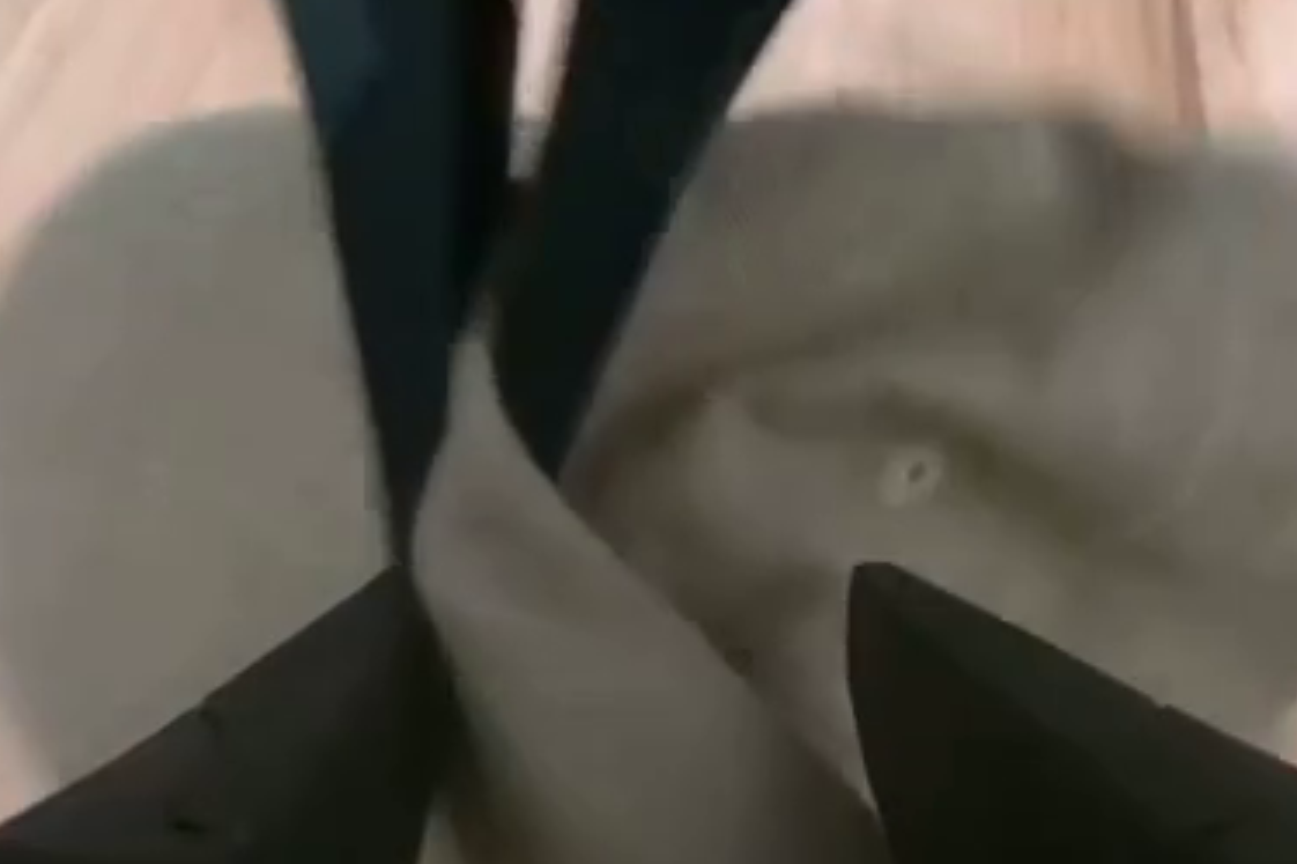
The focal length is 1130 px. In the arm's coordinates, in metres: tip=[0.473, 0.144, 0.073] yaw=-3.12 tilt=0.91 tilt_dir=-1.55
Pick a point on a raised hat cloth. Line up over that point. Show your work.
Raised hat cloth: pixel (594, 796)
Where the gripper would land: (616, 803)
Gap right in the picture ≈ -0.007 m
Gap up in the picture ≈ -0.019 m
Picture right, in the arm's axes = (cos(yaw), sin(yaw)) = (cos(-3.12), sin(-3.12)) = (-1.000, -0.022)
Picture up, in the arm's axes = (-sin(yaw), cos(yaw)) = (0.022, -1.000)
Move = gap right × picture right + gap up × picture up = -0.007 × (-1.000, -0.022) + (-0.019) × (0.022, -1.000) = (0.007, 0.019) m
Goal = tip + move = (0.473, 0.144) + (0.007, 0.019) = (0.480, 0.163) m
Distance to move = √(0.007² + 0.019²) = 0.02025 m
Lined up before moving (within 0.02 m)? 0.02025 ≥ 0.02, so no
